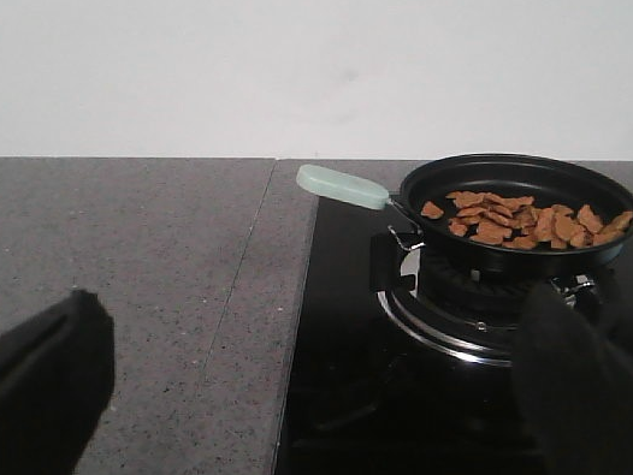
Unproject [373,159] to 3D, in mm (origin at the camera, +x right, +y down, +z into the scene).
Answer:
(70, -96, 716)

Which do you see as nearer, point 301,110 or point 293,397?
point 293,397

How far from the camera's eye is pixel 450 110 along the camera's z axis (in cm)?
67.5

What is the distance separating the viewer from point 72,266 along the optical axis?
530 millimetres

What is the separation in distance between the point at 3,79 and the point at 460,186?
54.2cm

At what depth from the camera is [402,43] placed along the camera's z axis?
25.02 inches

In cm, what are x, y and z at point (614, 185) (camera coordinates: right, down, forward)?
(22.4, -3.9, 44.0)

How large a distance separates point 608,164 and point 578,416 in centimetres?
68.4

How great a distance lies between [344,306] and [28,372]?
391 mm

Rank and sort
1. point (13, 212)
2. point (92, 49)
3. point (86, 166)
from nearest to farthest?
point (13, 212) → point (92, 49) → point (86, 166)

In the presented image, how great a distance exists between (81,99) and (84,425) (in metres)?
0.680

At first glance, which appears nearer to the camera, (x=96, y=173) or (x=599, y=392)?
(x=599, y=392)

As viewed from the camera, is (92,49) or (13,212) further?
(92,49)

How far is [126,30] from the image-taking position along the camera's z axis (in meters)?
0.649

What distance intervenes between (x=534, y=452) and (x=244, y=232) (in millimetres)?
326

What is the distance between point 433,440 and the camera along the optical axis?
351 millimetres

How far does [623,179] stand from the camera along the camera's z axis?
0.651 meters

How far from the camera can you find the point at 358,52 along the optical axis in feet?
2.111

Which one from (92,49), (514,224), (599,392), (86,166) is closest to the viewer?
(599,392)

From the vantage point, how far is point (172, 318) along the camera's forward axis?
1.517 feet

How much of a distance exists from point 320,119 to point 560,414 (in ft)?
2.045

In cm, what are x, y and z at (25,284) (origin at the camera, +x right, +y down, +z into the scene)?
(-24.4, 3.9, 50.8)

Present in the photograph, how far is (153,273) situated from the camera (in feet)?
1.690
